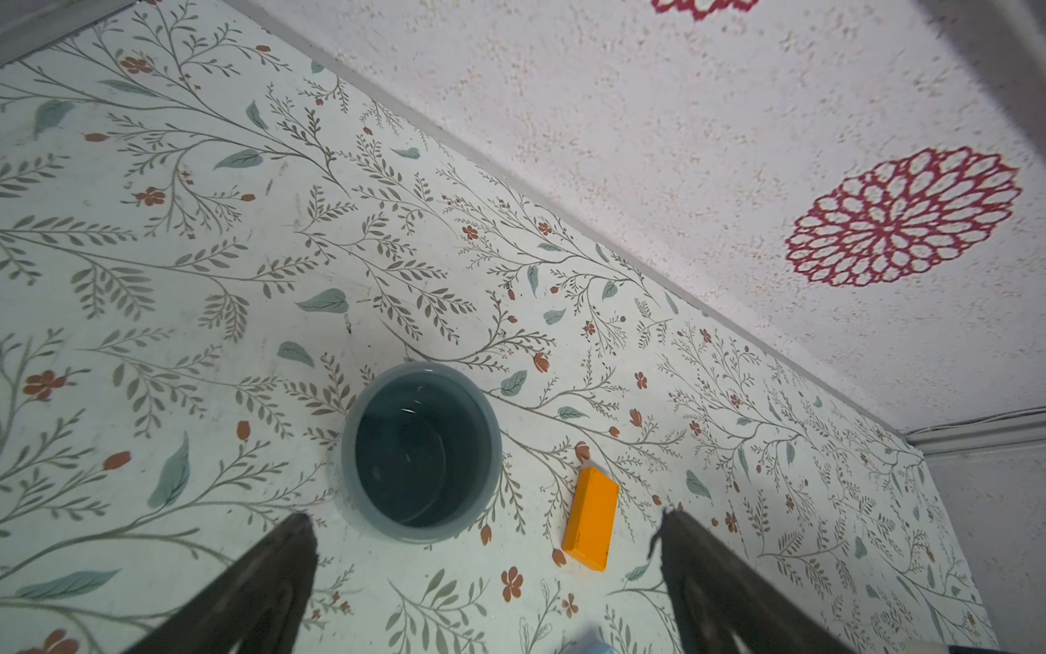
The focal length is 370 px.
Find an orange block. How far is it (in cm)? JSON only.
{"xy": [590, 527], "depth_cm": 25.7}
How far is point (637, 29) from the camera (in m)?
0.310
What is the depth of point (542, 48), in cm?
33.4
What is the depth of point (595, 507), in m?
0.265
